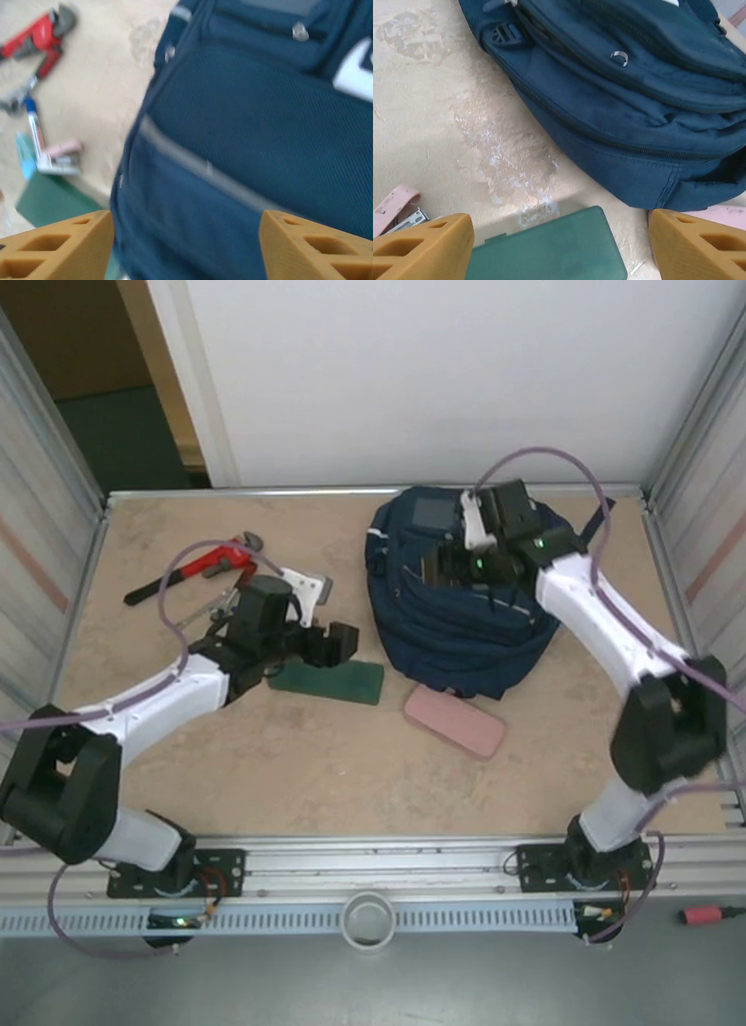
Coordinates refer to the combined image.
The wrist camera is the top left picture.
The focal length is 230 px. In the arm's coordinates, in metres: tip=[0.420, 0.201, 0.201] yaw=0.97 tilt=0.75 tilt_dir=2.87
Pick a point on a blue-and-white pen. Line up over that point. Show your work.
Blue-and-white pen: at (35, 130)
Where the gripper would land: (222, 207)
Gap right in the image ≈ -0.315 m
Gap up in the image ≈ 0.109 m
Image right, in the arm's axes = (cos(yaw), sin(yaw)) = (cos(0.97), sin(0.97)) = (0.565, 0.825)
Image up, in the arm's axes = (-sin(yaw), cos(yaw)) = (-0.825, 0.565)
Move = gap right · image right + gap up · image up = -0.315 · (0.565, 0.825) + 0.109 · (-0.825, 0.565) = (-0.268, -0.198) m
New position = tip + move = (0.420, 0.201) + (-0.268, -0.198) = (0.152, 0.003) m
Distance to move = √((-0.268)² + (-0.198)²) = 0.333 m
Lined up before the move (within 0.02 m)? 0.333 ≥ 0.02, so no
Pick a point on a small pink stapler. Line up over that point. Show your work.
Small pink stapler: at (61, 149)
Where the gripper would land: (222, 207)
Gap right in the image ≈ -0.245 m
Gap up in the image ≈ 0.073 m
Image right, in the arm's axes = (cos(yaw), sin(yaw)) = (cos(0.97), sin(0.97)) = (0.565, 0.825)
Image up, in the arm's axes = (-sin(yaw), cos(yaw)) = (-0.825, 0.565)
Move = gap right · image right + gap up · image up = -0.245 · (0.565, 0.825) + 0.073 · (-0.825, 0.565) = (-0.199, -0.161) m
New position = tip + move = (0.420, 0.201) + (-0.199, -0.161) = (0.221, 0.040) m
Distance to move = √((-0.199)² + (-0.161)²) = 0.256 m
Lined up before the move (within 0.02 m)? 0.256 ≥ 0.02, so no
